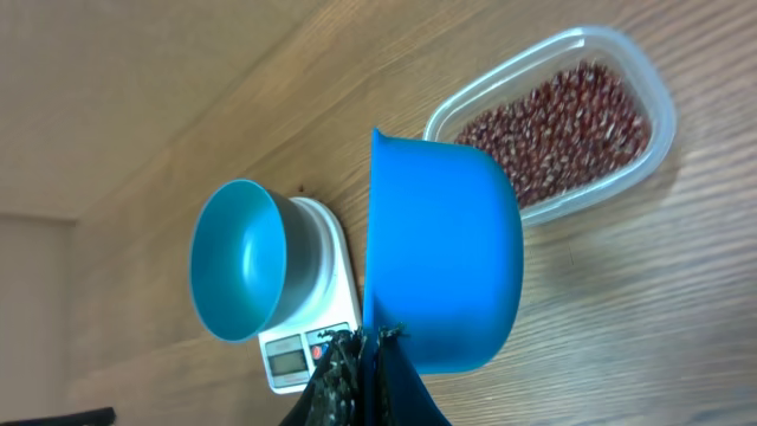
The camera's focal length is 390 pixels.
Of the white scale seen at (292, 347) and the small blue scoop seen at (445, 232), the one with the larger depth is the white scale.
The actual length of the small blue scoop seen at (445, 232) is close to 67 mm.
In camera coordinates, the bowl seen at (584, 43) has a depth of 259 mm.
